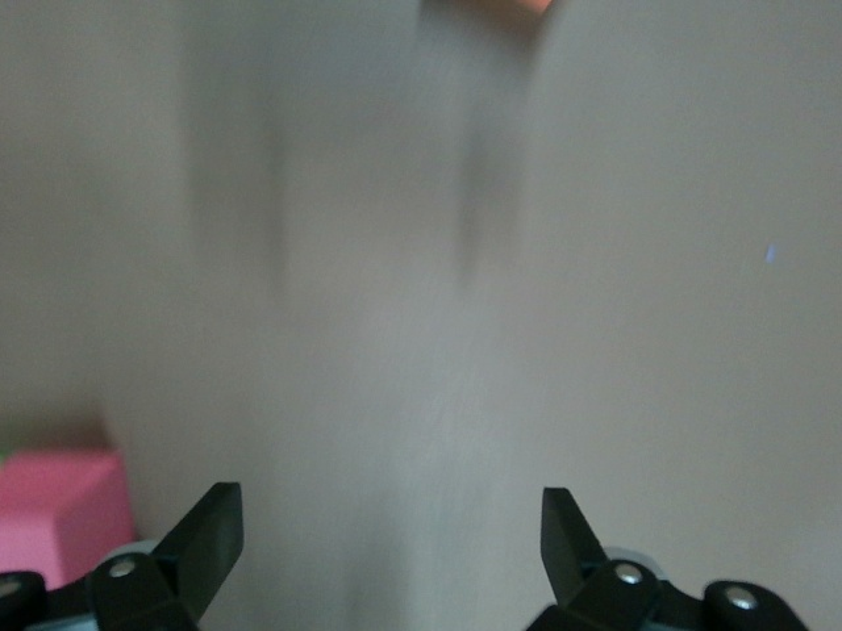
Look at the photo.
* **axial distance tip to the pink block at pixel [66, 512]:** 74 millimeters
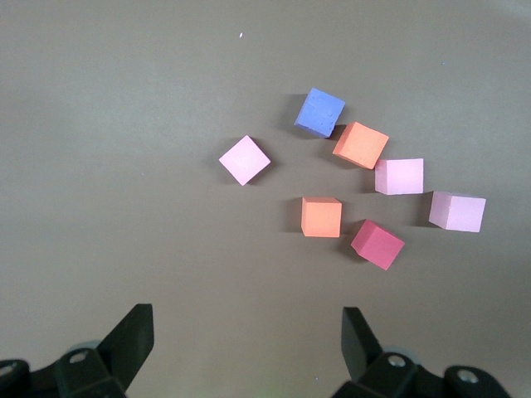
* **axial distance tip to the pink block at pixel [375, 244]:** 398 millimeters
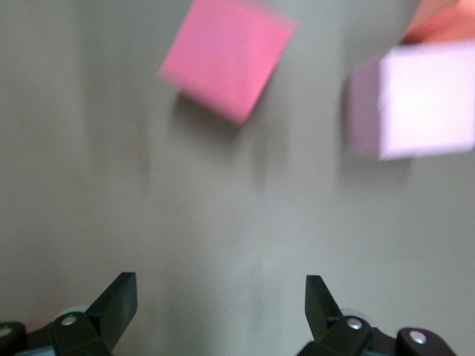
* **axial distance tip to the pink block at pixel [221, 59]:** 20 millimeters
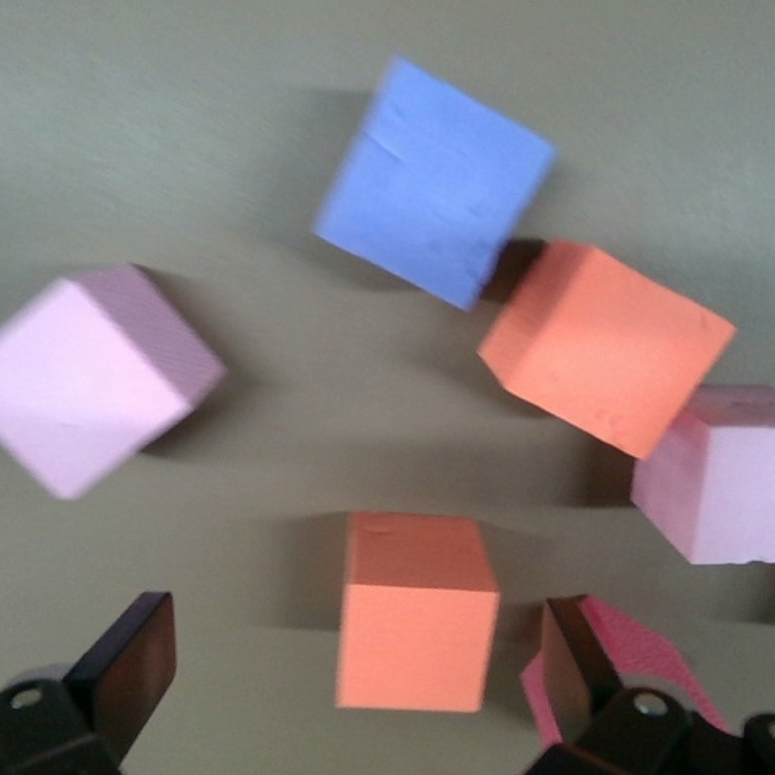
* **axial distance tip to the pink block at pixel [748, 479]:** 83 millimeters
